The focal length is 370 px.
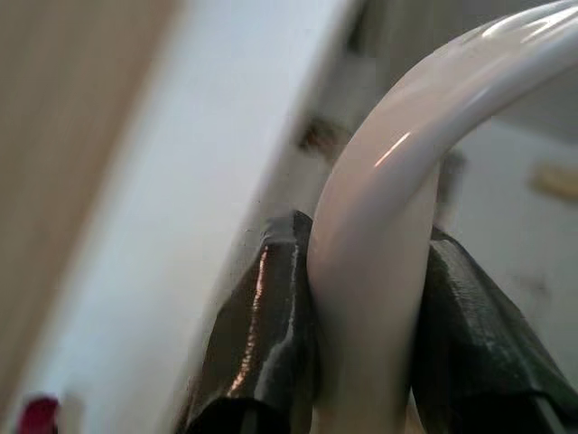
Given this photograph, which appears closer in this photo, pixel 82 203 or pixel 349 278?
pixel 349 278

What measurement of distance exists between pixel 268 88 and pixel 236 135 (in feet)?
0.504

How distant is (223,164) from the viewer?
3.124 ft

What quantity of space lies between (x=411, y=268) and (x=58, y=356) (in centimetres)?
117.9

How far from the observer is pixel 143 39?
992mm

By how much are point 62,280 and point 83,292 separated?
0.237ft

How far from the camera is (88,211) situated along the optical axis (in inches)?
39.29

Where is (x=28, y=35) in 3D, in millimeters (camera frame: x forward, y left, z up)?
(836, 599, 407)

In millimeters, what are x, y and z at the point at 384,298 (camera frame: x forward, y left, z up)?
(61, -16, -14)

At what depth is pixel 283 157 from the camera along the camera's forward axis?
983 mm

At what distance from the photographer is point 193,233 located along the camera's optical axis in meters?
0.940

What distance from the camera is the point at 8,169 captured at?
84.1 cm

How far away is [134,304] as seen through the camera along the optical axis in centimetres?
94.9

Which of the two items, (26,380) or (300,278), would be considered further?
(26,380)

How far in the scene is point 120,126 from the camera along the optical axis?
1021 millimetres

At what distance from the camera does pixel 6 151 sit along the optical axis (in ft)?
2.743

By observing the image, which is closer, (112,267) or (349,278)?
(349,278)

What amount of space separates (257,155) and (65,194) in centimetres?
50.9

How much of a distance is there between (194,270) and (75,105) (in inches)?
19.82

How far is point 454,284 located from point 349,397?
30 mm

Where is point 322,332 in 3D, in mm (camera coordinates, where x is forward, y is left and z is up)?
(65, -6, -21)
